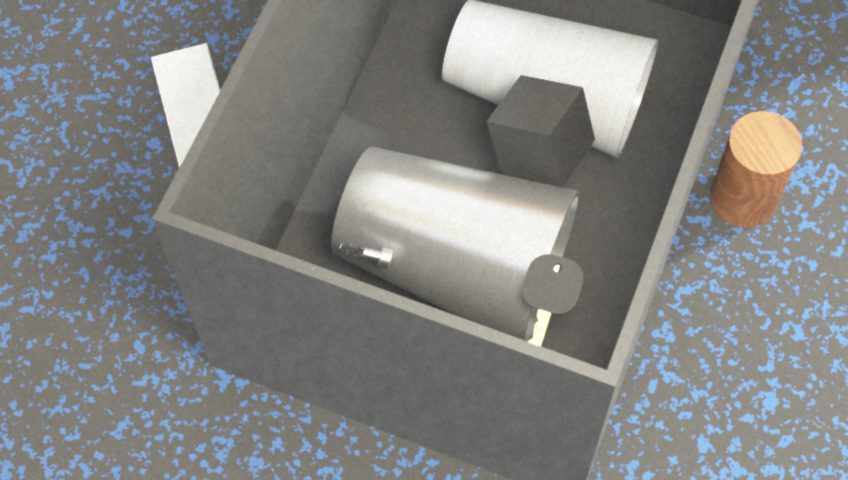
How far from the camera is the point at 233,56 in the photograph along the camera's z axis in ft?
2.757

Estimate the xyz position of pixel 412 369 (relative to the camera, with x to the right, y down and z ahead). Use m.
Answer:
(-0.005, 0.057, 0.645)

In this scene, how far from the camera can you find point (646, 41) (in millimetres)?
768

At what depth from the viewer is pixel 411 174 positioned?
2.364ft

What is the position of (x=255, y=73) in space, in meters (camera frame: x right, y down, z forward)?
(-0.075, -0.074, 0.653)

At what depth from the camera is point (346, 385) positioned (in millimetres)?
701

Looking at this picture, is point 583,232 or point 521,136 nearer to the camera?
point 521,136

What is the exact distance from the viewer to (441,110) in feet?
2.691

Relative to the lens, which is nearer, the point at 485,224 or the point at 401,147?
the point at 485,224

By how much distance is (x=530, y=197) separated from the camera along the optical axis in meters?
0.709

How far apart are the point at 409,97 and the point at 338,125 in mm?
43

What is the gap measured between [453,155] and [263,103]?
0.158 metres

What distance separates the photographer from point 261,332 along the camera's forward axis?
26.78 inches

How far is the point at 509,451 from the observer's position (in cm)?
69.4

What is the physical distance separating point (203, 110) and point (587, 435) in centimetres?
28.6

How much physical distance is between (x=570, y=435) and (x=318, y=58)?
233 mm

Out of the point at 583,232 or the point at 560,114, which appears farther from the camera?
the point at 583,232
